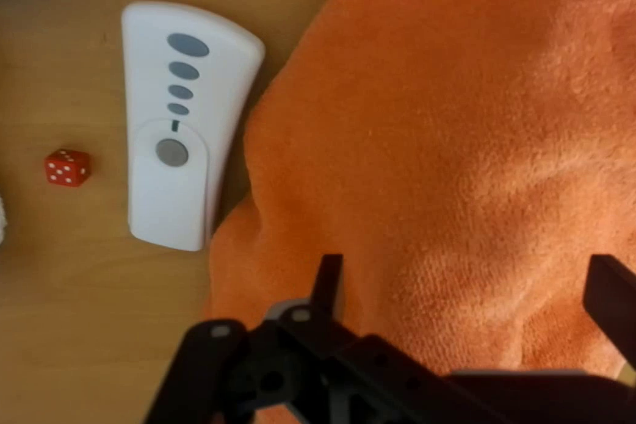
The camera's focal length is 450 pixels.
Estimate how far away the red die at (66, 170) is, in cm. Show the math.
Physical size ~ 2.0 cm
Opposite edges: (65, 186), (69, 150)
Size in pixels = sqrt((69 - 65)**2 + (186 - 150)**2) = 36 px
Distance = focal length * physical size / size in pixels = 450 * 2.0 / 36 = 25.0 cm
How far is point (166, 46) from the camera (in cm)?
19.8
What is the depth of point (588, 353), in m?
0.198
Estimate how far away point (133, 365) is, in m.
0.343
